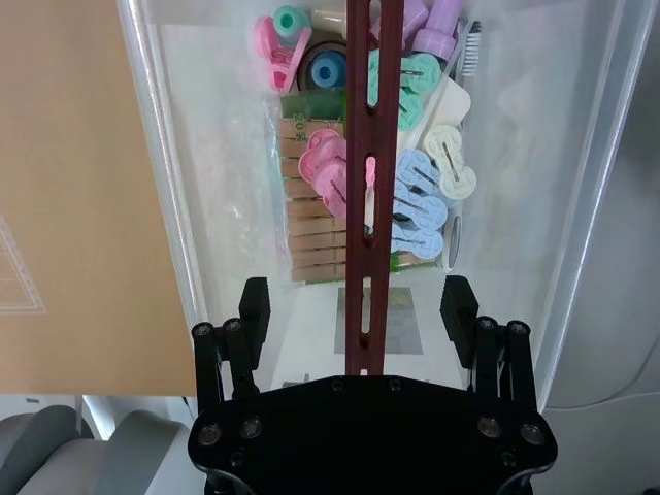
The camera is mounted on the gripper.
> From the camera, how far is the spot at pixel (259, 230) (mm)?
about 338mm
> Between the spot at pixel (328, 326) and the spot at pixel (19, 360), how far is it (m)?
about 0.462m
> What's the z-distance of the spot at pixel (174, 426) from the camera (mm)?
about 586mm
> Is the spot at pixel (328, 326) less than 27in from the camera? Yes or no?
yes
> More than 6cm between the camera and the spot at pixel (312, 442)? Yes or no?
yes
